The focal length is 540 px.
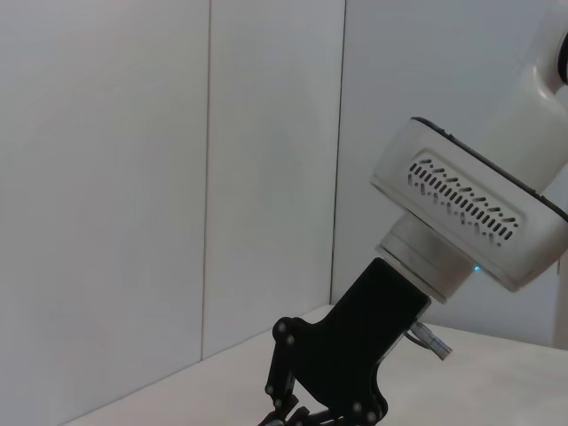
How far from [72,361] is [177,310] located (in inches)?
6.21

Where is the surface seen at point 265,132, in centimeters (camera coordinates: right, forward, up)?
(-1.9, 82.0, 12.6)

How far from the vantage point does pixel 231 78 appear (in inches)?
29.03

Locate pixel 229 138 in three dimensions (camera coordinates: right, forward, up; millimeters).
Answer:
(-67, 745, 107)

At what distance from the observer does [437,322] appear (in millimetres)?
968

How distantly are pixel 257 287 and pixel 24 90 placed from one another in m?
0.46

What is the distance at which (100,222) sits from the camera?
56.6 centimetres

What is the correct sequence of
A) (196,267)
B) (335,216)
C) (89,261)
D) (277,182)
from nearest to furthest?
(89,261) < (196,267) < (277,182) < (335,216)

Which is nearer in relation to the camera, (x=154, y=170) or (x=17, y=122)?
(x=17, y=122)

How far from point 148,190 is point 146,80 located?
0.12 m

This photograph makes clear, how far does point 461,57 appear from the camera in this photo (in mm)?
925

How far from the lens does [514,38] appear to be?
0.89 metres

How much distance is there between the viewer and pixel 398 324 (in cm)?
35.2

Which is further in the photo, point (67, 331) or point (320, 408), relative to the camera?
point (320, 408)

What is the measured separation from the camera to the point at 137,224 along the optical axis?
611 mm

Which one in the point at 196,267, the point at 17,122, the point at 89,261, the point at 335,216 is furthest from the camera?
the point at 335,216

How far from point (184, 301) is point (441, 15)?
0.65m

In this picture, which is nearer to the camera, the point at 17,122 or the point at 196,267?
the point at 17,122

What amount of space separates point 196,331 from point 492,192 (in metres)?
0.50

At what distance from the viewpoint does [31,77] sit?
48.5 cm

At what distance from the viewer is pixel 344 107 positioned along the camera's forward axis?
1030mm

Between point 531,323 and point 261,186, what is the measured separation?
1.653 ft

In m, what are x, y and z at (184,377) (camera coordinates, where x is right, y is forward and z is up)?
(-0.120, 0.694, -0.207)
